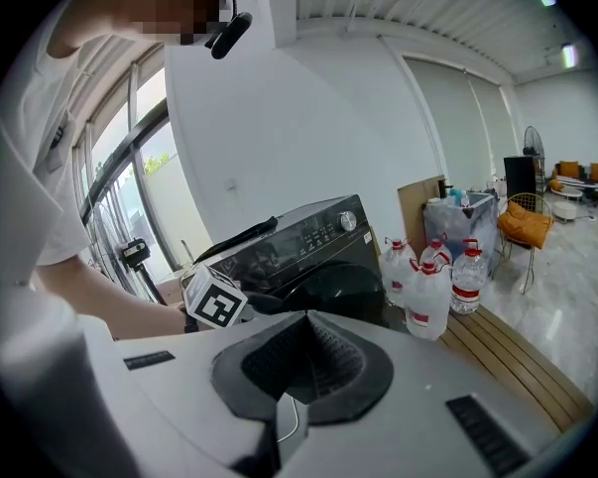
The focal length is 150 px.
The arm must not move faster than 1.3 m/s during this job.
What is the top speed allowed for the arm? 1.3 m/s
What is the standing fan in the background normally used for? Moving air to cool people
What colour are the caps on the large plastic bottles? Red
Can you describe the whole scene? A gripper is in front of a dark front-loading washing machine in a bright room with white walls and large windows. A person in a white top is on the left, and several large clear bottles stand on a slatted wooden surface to the right. Farther back there are chairs with orange cushions, a fan and a table with items on it.
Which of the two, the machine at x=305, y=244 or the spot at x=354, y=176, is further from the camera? spot at x=354, y=176
